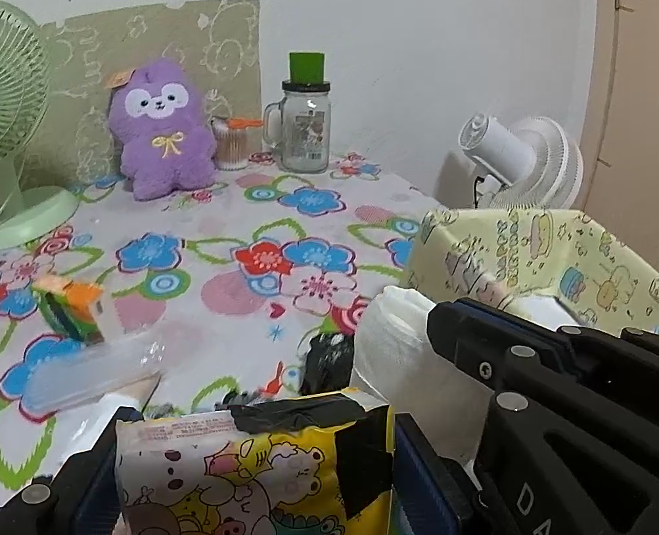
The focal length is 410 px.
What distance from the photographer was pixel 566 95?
1.016 m

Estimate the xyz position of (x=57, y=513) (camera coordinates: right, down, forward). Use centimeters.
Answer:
(-5.1, 4.7, 5.4)

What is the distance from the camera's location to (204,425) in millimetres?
88

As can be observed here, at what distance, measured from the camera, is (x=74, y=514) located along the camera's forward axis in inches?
2.15

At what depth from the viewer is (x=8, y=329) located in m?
0.276

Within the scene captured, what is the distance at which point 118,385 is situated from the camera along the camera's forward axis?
0.751ft

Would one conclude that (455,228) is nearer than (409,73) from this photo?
Yes

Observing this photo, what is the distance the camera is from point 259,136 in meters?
0.681

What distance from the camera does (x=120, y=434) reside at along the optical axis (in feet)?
0.257

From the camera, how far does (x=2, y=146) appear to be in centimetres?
32.9

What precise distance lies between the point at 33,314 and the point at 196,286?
0.161 meters

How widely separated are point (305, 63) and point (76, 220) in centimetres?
38.9

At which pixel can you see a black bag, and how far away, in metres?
(329,355), 0.249 metres

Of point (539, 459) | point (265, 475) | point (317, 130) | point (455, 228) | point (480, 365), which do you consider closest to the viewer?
point (539, 459)

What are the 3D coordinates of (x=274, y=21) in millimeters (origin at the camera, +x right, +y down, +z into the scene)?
(-76, -426, 599)

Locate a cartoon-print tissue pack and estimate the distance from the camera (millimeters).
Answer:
[257, 496], 84 millimeters

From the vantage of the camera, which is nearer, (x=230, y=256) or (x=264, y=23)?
(x=230, y=256)

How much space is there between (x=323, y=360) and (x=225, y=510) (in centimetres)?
16.9

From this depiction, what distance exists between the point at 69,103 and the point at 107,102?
63 mm
